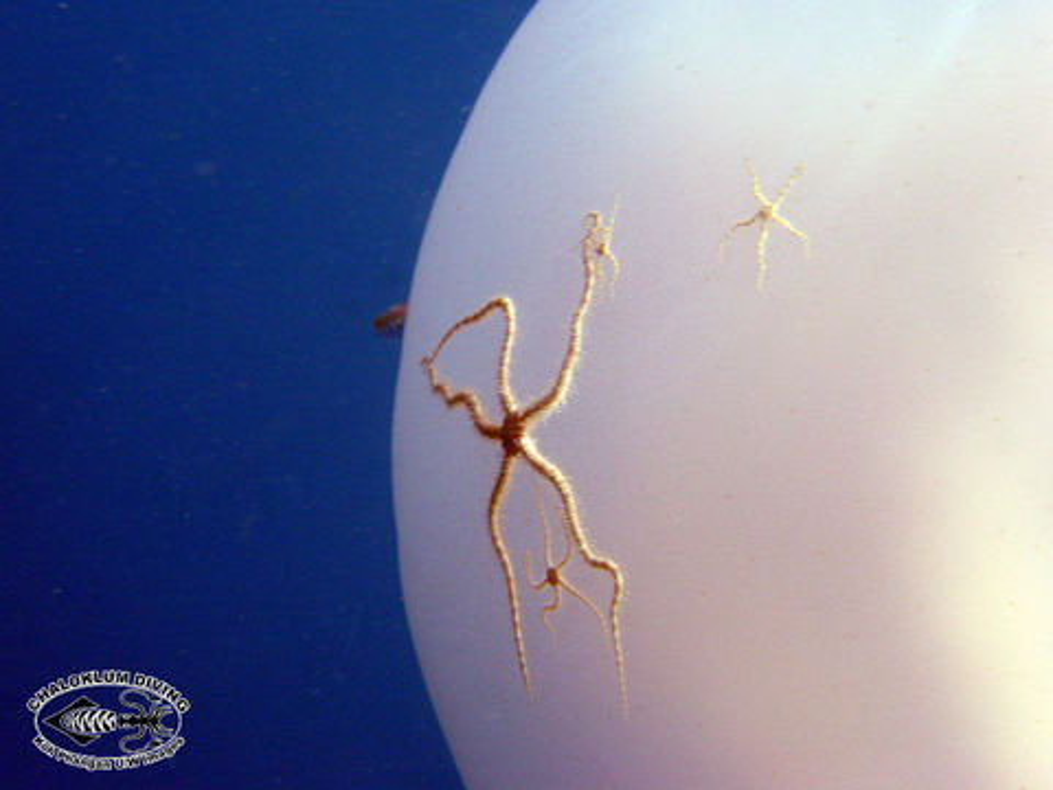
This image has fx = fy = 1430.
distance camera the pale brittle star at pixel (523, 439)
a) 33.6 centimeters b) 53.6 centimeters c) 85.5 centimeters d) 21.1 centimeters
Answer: d) 21.1 centimeters
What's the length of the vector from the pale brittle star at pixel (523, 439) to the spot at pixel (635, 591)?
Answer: 2.7 centimeters.
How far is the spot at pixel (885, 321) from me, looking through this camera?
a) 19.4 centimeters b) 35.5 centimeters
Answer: a) 19.4 centimeters
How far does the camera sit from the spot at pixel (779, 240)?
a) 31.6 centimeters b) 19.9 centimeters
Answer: b) 19.9 centimeters
